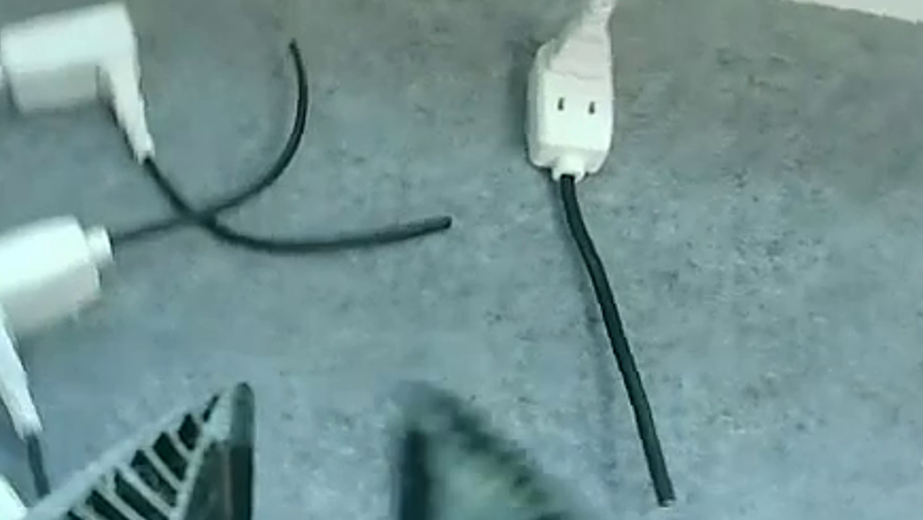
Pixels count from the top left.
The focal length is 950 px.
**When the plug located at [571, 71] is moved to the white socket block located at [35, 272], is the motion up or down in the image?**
Down.

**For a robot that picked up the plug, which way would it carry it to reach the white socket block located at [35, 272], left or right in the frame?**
Left.

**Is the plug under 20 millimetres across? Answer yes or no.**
No.

